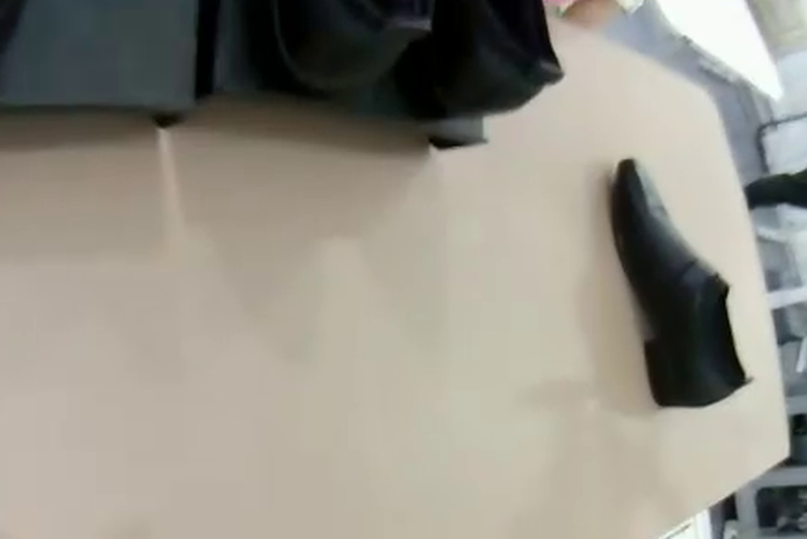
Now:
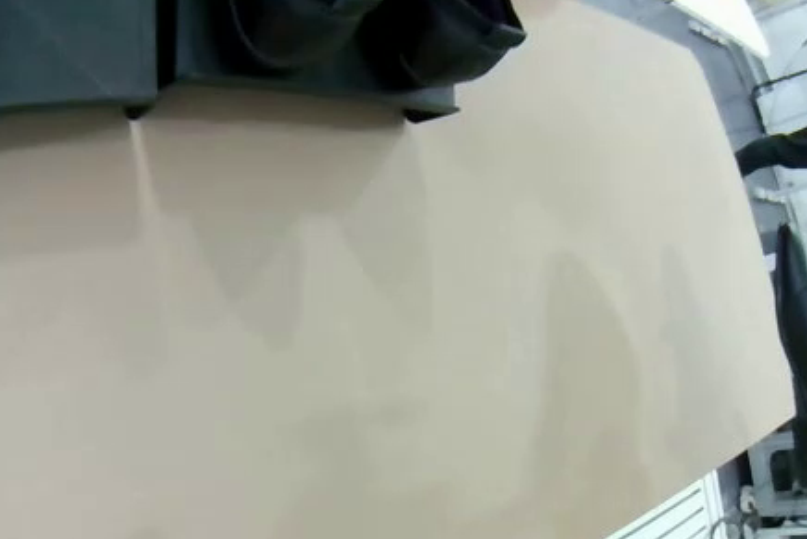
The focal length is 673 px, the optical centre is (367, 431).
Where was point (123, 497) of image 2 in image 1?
[134, 510]
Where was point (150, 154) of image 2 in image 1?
[178, 164]
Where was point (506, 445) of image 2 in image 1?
[511, 475]
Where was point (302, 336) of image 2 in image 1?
[320, 357]
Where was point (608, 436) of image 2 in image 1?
[609, 470]
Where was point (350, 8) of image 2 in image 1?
[397, 35]
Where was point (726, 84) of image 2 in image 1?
[734, 122]
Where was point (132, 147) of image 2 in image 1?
[159, 155]
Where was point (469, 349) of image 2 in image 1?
[480, 378]
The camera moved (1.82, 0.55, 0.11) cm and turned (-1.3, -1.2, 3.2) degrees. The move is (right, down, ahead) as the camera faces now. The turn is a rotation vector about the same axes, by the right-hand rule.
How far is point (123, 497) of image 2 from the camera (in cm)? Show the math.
Match in image 1: (134, 510)
Lens distortion: too large to triangulate
Depth ~ 36.3 cm
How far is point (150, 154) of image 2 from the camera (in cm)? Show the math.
Match in image 1: (178, 164)
Lens distortion: too large to triangulate
Depth ~ 38.5 cm
